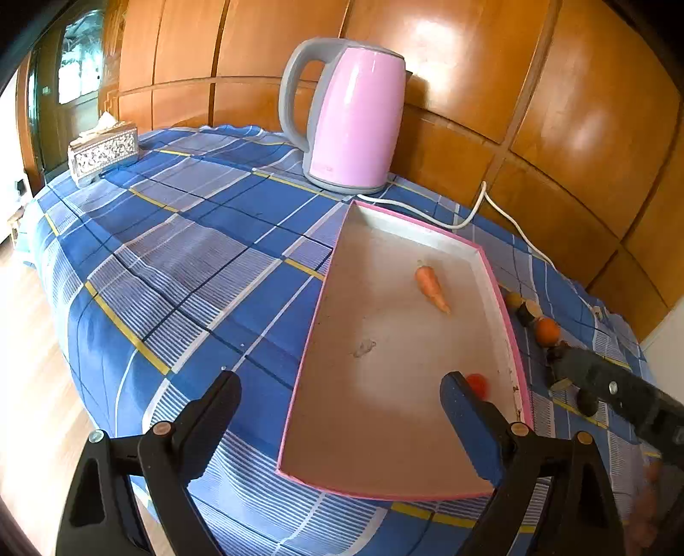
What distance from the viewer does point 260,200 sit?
1.089 feet

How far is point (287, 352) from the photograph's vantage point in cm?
18.9

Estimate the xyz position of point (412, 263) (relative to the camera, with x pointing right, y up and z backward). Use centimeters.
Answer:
(8.4, 3.9, -29.5)

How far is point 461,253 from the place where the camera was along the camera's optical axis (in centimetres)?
32.3

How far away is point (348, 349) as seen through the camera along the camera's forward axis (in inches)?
7.87

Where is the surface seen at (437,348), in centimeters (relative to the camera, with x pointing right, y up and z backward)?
(8.7, -4.6, -21.9)

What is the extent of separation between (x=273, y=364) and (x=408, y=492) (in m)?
0.131

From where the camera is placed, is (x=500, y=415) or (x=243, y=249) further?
(x=243, y=249)

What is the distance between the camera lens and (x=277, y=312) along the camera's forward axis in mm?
212

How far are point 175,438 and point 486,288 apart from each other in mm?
318

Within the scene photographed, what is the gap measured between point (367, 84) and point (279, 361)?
0.352 m

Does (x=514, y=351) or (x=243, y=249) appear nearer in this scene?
(x=514, y=351)

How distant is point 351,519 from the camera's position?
12.1 centimetres

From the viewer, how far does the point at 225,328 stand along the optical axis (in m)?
0.189

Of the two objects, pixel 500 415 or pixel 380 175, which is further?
pixel 380 175

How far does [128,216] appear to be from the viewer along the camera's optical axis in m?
0.266

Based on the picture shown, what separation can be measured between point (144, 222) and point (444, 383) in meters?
0.365
